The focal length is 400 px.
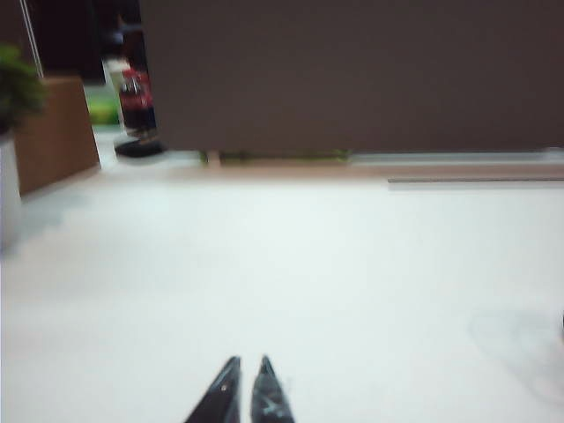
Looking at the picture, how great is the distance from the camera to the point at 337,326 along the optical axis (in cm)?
36.7

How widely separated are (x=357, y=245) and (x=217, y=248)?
17.7 centimetres

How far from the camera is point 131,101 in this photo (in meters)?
0.92

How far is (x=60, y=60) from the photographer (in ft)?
3.03

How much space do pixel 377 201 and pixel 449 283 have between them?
0.751ft

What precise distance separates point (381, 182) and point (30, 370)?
1.868 feet

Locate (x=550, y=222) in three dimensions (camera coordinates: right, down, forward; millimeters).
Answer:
(366, 14, 565)

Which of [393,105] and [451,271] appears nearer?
[451,271]

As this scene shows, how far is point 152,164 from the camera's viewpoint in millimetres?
822

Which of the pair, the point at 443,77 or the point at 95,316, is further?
the point at 443,77

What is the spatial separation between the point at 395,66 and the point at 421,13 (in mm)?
92

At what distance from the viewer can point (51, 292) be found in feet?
1.38

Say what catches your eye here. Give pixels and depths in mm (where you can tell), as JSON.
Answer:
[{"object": "dark red-capped bottle", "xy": [134, 101], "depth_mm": 918}, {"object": "brown box", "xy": [57, 128], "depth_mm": 699}, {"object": "potted plant", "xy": [13, 88]}]

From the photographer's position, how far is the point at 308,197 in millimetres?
654

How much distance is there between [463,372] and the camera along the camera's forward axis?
31.7cm

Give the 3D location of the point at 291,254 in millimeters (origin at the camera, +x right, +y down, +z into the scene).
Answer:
(2, 51, 488)

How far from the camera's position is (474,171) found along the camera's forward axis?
766 mm

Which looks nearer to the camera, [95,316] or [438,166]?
[95,316]
